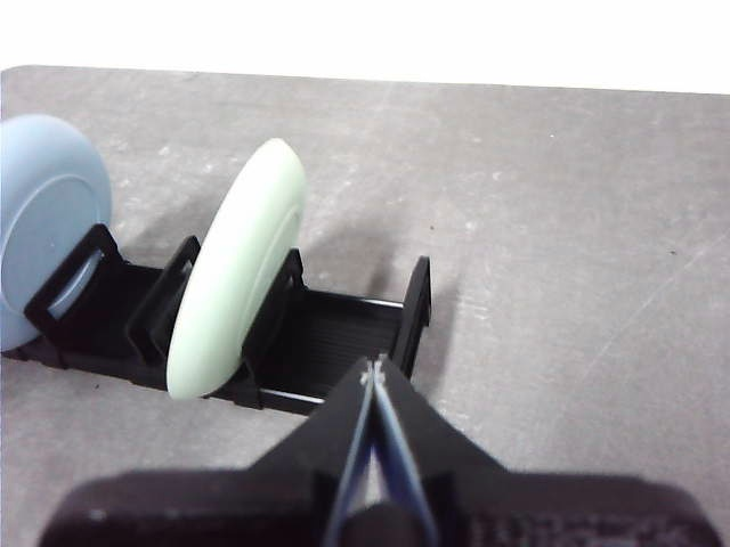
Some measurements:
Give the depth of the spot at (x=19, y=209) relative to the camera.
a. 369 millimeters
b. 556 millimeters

a

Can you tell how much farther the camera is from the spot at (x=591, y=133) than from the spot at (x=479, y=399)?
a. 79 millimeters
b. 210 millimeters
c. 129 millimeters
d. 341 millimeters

b

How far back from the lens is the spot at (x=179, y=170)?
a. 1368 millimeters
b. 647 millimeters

b

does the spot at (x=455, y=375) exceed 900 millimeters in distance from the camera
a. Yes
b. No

b

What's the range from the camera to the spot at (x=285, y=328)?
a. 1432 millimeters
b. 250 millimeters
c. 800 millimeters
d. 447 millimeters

d

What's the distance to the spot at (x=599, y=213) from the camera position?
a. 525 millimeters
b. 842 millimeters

a

